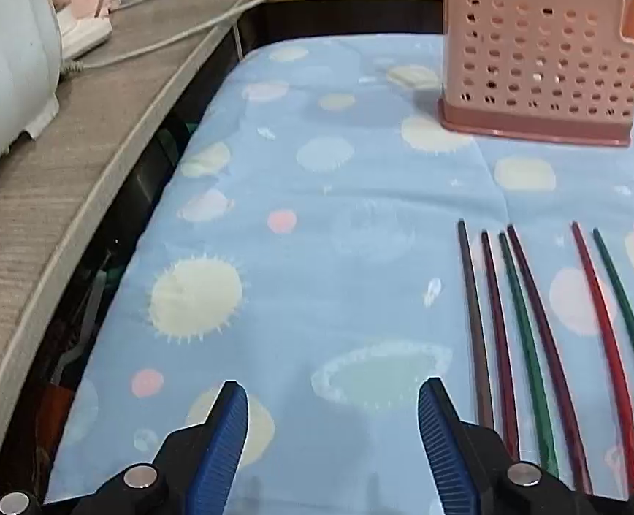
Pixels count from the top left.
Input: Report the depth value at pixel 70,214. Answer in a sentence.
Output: The camera is separated from pixel 70,214 by 24.5 cm.
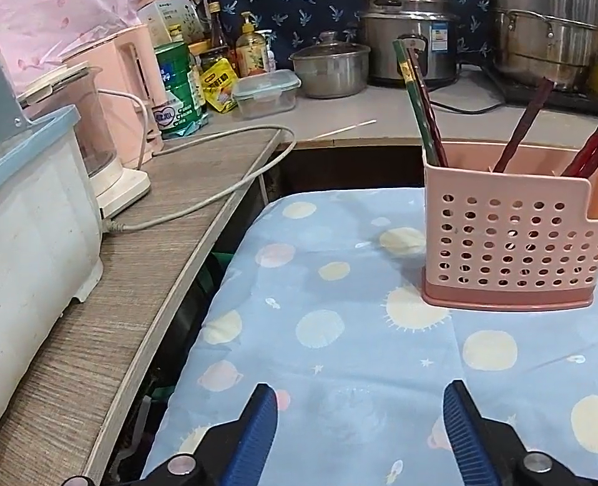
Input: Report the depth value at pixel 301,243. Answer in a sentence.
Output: The camera is separated from pixel 301,243 by 47.4 cm.
